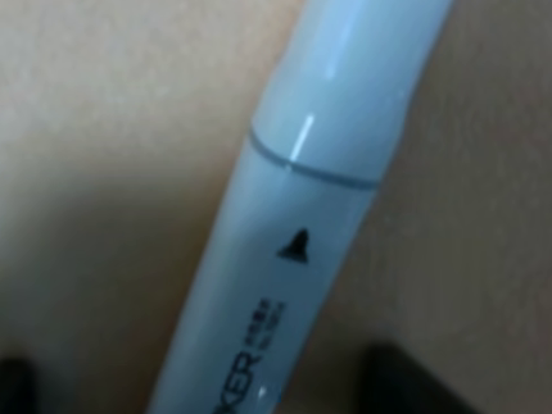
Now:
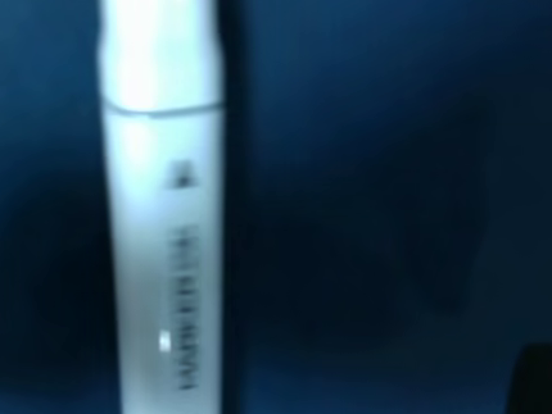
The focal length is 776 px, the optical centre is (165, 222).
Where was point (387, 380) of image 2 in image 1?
out of view
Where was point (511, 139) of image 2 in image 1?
out of view
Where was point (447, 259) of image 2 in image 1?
out of view
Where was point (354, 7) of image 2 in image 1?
out of view
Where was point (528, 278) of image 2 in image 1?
out of view
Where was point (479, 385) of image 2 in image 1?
out of view
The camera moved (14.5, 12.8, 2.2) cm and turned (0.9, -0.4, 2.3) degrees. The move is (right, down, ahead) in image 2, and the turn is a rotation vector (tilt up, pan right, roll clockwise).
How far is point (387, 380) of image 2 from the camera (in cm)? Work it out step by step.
In image 1: out of view, so can't triangulate
Estimated depth ≈ 14.6 cm
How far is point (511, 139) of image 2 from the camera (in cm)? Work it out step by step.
In image 1: out of view, so can't triangulate
Estimated depth ≈ 12.5 cm
